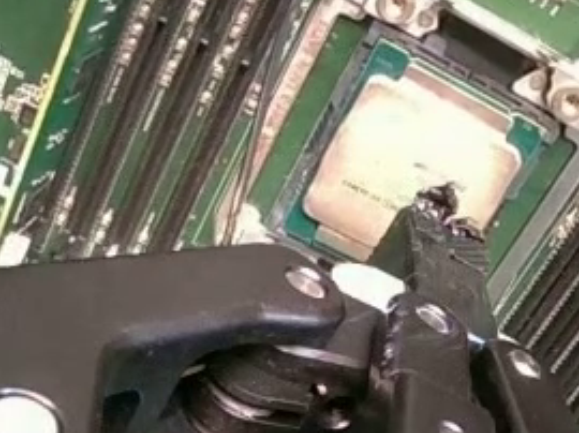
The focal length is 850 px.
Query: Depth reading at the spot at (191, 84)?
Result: Maybe 20.6 centimetres.
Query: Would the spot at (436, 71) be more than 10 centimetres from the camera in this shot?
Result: yes
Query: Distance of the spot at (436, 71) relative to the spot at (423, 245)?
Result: 6.1 centimetres or so.
